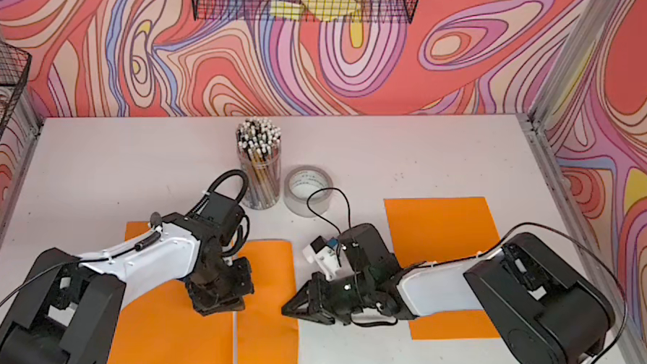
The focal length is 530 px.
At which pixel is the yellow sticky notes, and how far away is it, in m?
(328, 1), 0.933 m
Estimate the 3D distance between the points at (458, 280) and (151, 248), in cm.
35.6
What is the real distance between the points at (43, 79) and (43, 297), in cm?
80.9
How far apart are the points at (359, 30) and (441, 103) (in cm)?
30.1
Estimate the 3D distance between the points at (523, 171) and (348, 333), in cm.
55.8
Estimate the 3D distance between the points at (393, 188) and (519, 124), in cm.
37.4
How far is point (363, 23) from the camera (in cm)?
109.6
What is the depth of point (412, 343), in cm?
91.2
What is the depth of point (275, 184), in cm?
104.4
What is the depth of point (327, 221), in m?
0.92
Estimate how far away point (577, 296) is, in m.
0.54
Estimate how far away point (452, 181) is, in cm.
112.3
